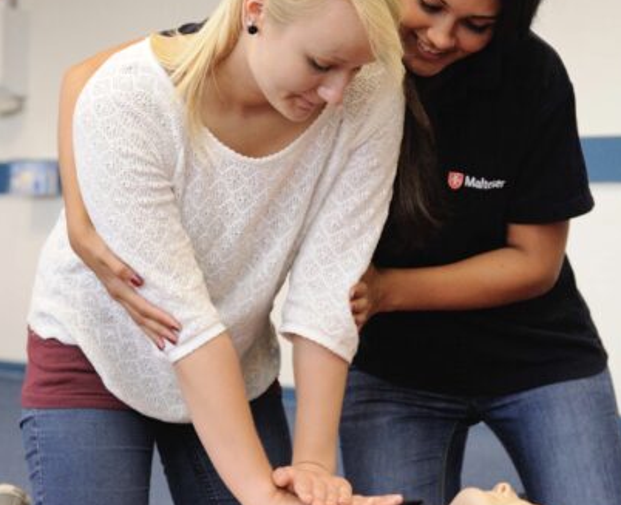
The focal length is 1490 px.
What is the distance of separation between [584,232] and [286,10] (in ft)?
10.1

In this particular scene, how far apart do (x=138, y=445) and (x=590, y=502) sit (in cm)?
67

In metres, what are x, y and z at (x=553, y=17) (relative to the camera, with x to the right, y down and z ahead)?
(0.76, -0.74, 4.68)

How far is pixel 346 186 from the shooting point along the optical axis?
1921 mm

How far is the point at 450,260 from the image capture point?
2.24m

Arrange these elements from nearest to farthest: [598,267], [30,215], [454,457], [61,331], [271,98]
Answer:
[271,98] → [61,331] → [454,457] → [598,267] → [30,215]

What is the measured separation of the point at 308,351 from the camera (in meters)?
1.92

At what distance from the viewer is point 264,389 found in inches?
84.4

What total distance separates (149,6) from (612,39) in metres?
2.06

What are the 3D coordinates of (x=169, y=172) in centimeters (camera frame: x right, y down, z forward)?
(-17, -10, 184)

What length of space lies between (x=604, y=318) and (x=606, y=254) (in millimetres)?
200

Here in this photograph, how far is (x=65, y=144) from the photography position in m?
2.00

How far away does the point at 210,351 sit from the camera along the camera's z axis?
5.93ft

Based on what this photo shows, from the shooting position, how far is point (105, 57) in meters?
2.03

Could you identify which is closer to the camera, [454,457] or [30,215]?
[454,457]

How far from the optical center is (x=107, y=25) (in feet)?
19.8

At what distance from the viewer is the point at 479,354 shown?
7.46 feet

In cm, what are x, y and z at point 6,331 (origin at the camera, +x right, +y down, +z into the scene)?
(-131, 34, 641)

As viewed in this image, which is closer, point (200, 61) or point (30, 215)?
point (200, 61)

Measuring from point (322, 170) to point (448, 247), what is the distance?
381 millimetres

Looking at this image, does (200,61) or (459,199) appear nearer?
(200,61)

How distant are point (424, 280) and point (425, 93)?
0.27 metres

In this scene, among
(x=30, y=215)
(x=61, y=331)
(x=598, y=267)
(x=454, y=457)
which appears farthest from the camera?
(x=30, y=215)
